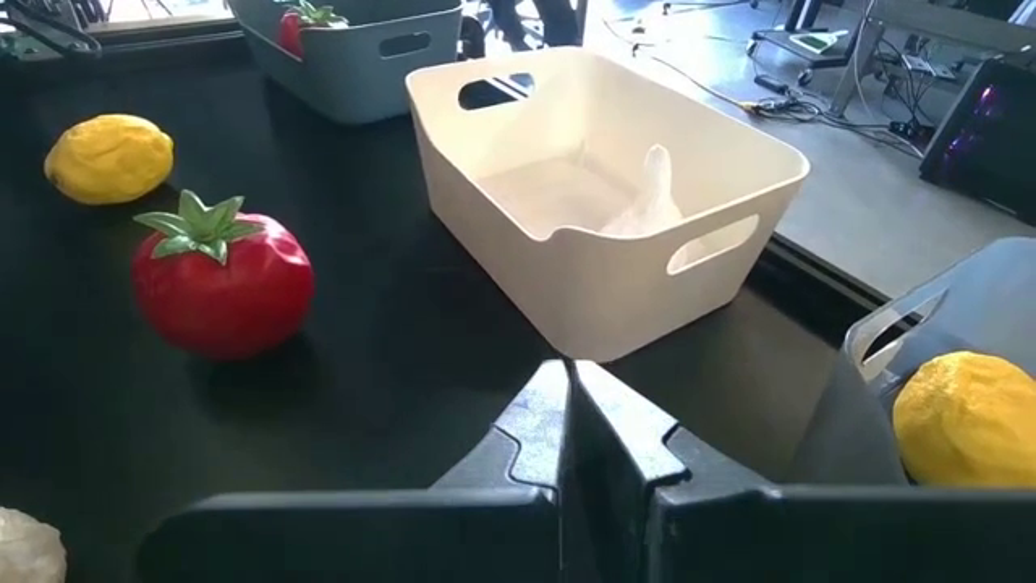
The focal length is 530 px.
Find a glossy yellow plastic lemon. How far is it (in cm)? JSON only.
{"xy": [965, 404], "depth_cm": 18.9}
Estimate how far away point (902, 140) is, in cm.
241.1
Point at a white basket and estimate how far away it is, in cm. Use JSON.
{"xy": [530, 161], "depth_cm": 38.9}
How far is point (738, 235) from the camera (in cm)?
25.2
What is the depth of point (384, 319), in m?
0.27
